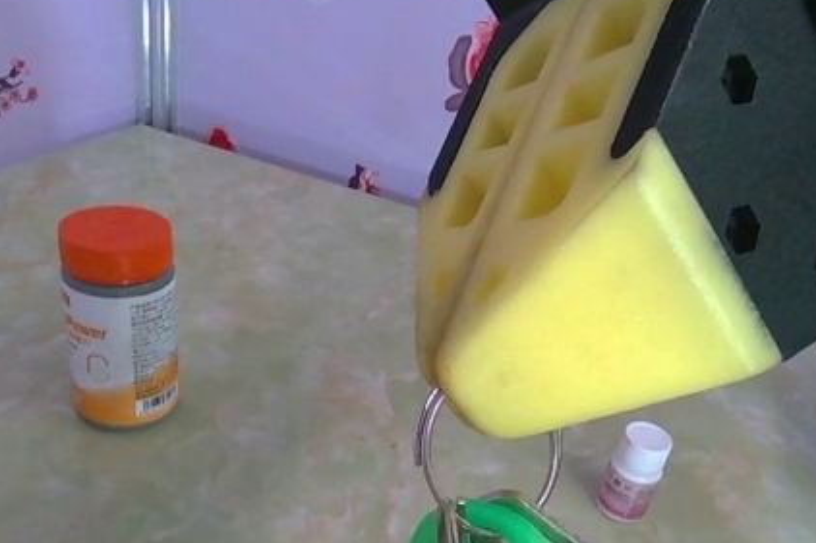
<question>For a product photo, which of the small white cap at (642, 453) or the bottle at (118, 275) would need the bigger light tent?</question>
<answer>the bottle</answer>
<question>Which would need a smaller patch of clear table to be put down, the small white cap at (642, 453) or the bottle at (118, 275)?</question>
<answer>the small white cap</answer>
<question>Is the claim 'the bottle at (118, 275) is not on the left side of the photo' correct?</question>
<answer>no</answer>
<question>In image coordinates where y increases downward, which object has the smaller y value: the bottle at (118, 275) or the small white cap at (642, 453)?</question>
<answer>the bottle</answer>
